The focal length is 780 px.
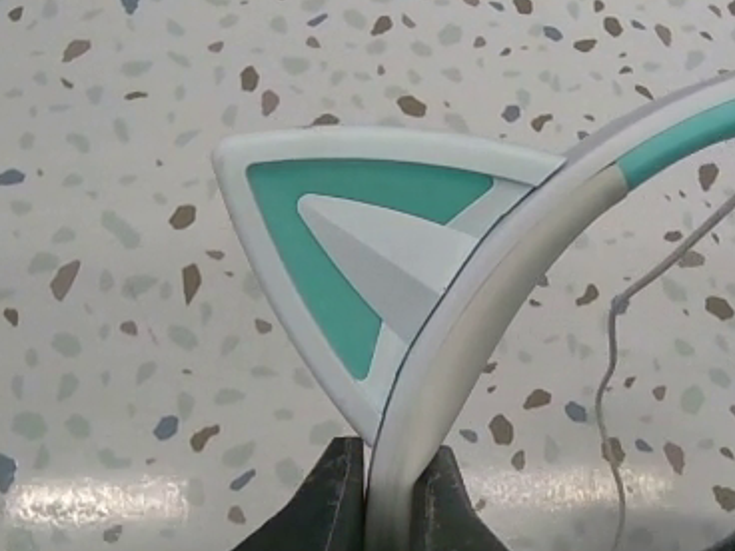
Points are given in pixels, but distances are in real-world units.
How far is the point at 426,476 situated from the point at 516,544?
1.160 ft

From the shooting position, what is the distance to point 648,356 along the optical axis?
0.491 m

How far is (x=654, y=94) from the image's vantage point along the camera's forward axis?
0.573 m

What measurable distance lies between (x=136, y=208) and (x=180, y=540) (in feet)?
0.680

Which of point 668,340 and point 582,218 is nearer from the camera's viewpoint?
point 582,218

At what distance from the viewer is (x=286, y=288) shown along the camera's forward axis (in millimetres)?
120

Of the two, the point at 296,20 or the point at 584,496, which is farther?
the point at 296,20

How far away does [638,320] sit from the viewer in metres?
0.501

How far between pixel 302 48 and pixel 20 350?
0.274m

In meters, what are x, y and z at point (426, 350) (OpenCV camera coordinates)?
(0.009, 0.011, 0.117)

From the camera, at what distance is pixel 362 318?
0.396 feet

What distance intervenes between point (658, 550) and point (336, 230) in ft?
1.336

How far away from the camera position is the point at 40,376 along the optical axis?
462 millimetres

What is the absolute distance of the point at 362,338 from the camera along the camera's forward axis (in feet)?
0.396

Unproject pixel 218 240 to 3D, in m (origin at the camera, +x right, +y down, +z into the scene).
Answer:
(-0.093, -0.021, 0.503)

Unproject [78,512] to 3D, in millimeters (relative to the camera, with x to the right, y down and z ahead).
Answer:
(-158, 131, 434)

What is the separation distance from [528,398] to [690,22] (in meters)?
0.339

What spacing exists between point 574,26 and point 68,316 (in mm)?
412

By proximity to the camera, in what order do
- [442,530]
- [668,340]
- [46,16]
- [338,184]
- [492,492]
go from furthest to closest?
[46,16], [668,340], [492,492], [338,184], [442,530]

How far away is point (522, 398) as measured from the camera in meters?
0.475

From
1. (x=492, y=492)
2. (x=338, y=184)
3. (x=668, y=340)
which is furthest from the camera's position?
(x=668, y=340)

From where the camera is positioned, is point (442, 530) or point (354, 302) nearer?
point (442, 530)

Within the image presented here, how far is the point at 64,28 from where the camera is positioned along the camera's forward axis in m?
0.557
